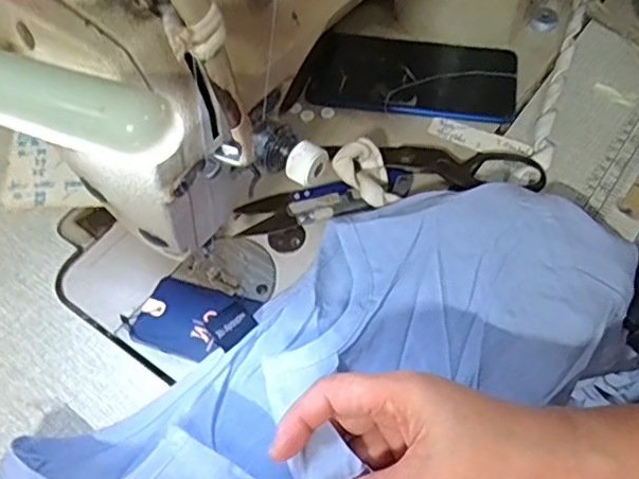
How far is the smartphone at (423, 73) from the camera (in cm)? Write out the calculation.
Edges: (312, 69), (516, 89)
True span parallel to the image plane ≈ 15.8 cm
Apparent span = sqrt((516 - 312)^2 + (89 - 69)^2) = 205 px
Focal length ≈ 630 px
Distance = focal length * true span / apparent span = 630 * 15.8 / 205 = 48.6 cm
